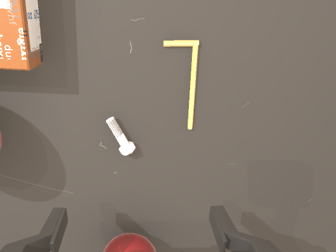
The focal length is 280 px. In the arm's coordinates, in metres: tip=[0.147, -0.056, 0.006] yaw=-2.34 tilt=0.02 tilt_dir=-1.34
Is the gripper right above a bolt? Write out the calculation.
Bolt: pixel (120, 137)
Going straight down, the gripper lands at: (137, 176)
Offset right in the picture ≈ -0.011 m
Offset up in the picture ≈ 0.034 m
Picture right, in the arm's axes = (cos(yaw), sin(yaw)) = (cos(-2.34), sin(-2.34)) = (-0.696, -0.718)
Picture up, in the arm's axes = (-sin(yaw), cos(yaw)) = (0.718, -0.696)
Move = offset right · picture right + offset up · picture up = -0.011 · (-0.696, -0.718) + 0.034 · (0.718, -0.696) = (0.032, -0.016) m
Goal = tip + move = (0.147, -0.056) + (0.032, -0.016) = (0.179, -0.072) m
Length of the move = √(0.032² + (-0.016)²) = 0.036 m
Lined up (within 0.02 m)? 0.036 ≥ 0.02, so no
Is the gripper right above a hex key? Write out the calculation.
Hex key: pixel (193, 74)
Going straight down, the gripper lands at: (137, 176)
Offset right in the picture ≈ 0.034 m
Offset up in the picture ≈ 0.074 m
Picture right, in the arm's axes = (cos(yaw), sin(yaw)) = (cos(-2.34), sin(-2.34)) = (-0.696, -0.718)
Picture up, in the arm's axes = (-sin(yaw), cos(yaw)) = (0.718, -0.696)
Move = offset right · picture right + offset up · picture up = 0.034 · (-0.696, -0.718) + 0.074 · (0.718, -0.696) = (0.029, -0.076) m
Goal = tip + move = (0.147, -0.056) + (0.029, -0.076) = (0.176, -0.132) m
Length of the move = √(0.029² + (-0.076)²) = 0.081 m
Lined up (within 0.02 m)? 0.081 ≥ 0.02, so no
